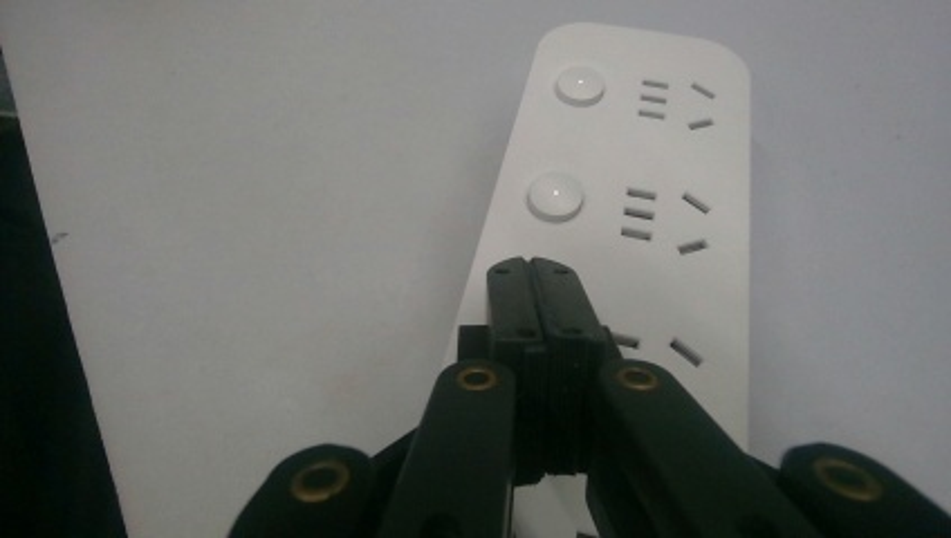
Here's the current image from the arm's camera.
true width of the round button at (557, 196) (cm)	1.4
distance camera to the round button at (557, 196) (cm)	12.7
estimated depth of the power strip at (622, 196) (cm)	12.8
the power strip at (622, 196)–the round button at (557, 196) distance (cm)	1.7
